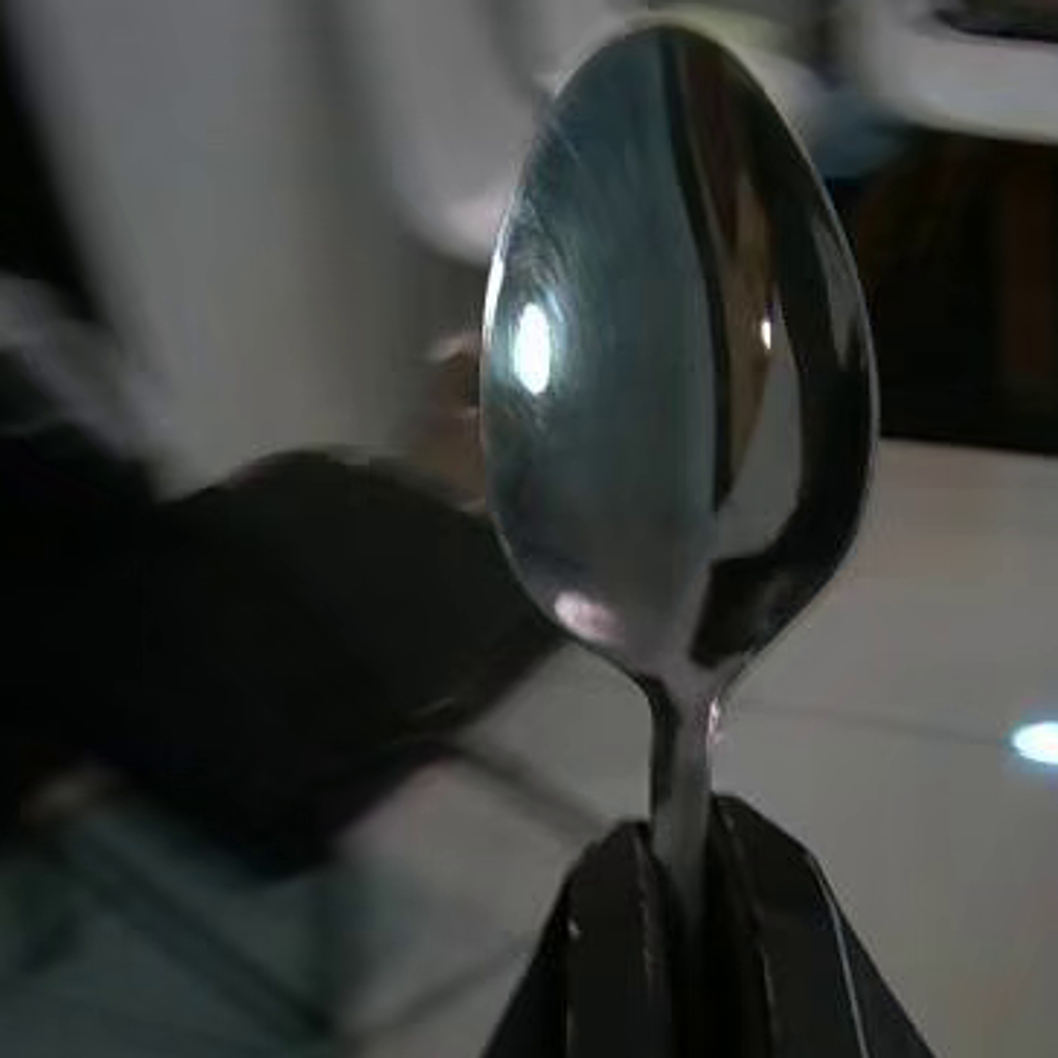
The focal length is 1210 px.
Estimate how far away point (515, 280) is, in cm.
12.1
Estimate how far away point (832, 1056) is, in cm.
7.3
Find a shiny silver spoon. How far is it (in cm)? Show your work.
Location: (672, 361)
Endpoints: (487, 467), (873, 443)
Size in the image = √((873 - 487)² + (467 - 443)²) = 387 px
Physical size ≈ 3.9 cm
Depth = focal length × physical size / size in the image = 1210 × 3.9 / 387 = 12.2 cm
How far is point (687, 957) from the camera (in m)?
0.089
